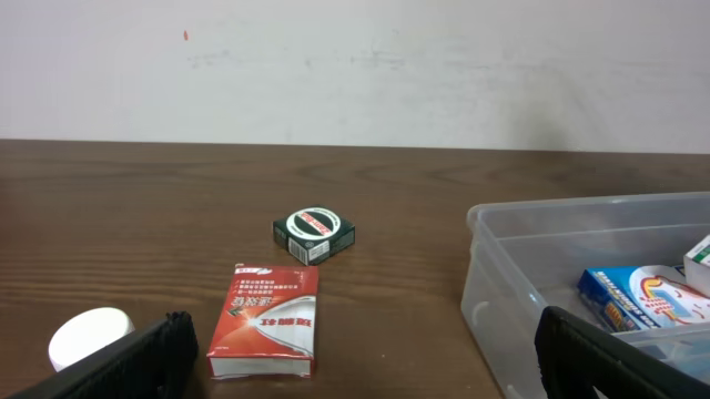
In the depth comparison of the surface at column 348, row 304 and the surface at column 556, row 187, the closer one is the surface at column 348, row 304.
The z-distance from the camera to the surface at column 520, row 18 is 532 mm.
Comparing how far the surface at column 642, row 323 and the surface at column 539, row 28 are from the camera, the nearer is the surface at column 642, row 323.
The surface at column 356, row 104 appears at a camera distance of 585 mm.
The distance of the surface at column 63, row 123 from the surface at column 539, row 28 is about 764 mm.
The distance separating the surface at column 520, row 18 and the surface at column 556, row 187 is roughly 258 mm.
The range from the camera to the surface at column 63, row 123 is 576 mm.
